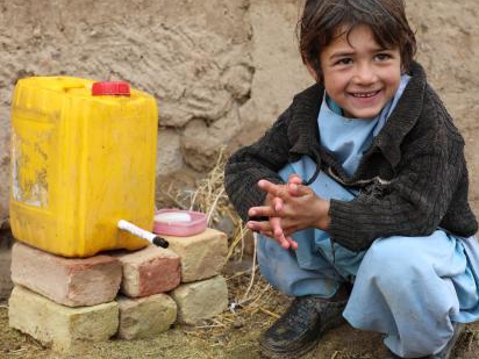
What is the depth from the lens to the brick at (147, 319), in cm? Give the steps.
Opposite edges: (118, 316), (177, 316)
True size across the line of sight ≈ 19.8 cm
Size in the image = 177 - 118 = 59 px
Focal length ≈ 840 px
Depth = focal length * true size / size in the image = 840 * 19.8 / 59 = 281.9 cm
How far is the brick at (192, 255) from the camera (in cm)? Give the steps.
Opposite edges: (169, 248), (227, 237)
True size across the line of sight ≈ 21.2 cm
Size in the image = sqrt((227 - 169)^2 + (248 - 237)^2) = 59 px
Depth = focal length * true size / size in the image = 840 * 21.2 / 59 = 301.8 cm
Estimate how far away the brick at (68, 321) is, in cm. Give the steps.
Opposite edges: (7, 313), (117, 330)
True size across the line of sight ≈ 36.4 cm
Size in the image = sqrt((117 - 7)^2 + (330 - 313)^2) = 111 px
Depth = focal length * true size / size in the image = 840 * 36.4 / 111 = 275.5 cm
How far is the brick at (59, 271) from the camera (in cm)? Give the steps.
Opposite edges: (10, 269), (120, 285)
True size across the line of sight ≈ 36.4 cm
Size in the image = sqrt((120 - 10)^2 + (285 - 269)^2) = 111 px
Depth = focal length * true size / size in the image = 840 * 36.4 / 111 = 275.5 cm
